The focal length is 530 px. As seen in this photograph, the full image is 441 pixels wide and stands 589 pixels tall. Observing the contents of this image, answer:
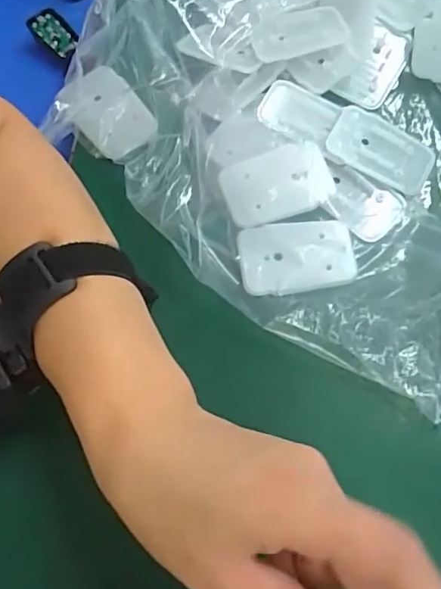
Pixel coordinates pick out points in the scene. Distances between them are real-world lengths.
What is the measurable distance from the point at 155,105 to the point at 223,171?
6.6 centimetres

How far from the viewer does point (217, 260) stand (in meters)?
0.313

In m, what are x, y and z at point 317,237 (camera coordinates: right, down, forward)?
(0.059, -0.036, 0.315)

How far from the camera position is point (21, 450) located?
291 millimetres

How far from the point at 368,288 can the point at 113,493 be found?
6.84 inches

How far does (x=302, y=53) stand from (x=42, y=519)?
0.318 m

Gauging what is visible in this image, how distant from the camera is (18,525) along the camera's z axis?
0.285 meters

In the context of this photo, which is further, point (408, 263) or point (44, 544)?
point (408, 263)

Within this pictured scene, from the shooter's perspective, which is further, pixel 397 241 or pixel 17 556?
pixel 397 241

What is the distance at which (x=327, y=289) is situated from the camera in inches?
12.02

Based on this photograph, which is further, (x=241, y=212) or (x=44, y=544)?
(x=241, y=212)

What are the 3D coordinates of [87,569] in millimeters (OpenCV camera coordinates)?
(-64, 132, 284)

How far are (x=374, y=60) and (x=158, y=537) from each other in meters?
0.316

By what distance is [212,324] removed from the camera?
1.024 feet

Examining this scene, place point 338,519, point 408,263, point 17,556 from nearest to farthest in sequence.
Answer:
point 338,519 → point 17,556 → point 408,263

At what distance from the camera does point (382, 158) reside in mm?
329

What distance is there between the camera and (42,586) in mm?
278

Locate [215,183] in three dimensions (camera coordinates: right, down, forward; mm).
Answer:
(-2, -71, 324)

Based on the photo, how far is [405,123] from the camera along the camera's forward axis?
0.343 m

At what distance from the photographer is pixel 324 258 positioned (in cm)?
31.1

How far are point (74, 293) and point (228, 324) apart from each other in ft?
0.315

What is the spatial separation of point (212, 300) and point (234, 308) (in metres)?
0.014

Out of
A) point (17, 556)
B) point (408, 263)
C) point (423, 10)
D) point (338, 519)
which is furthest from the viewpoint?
point (423, 10)
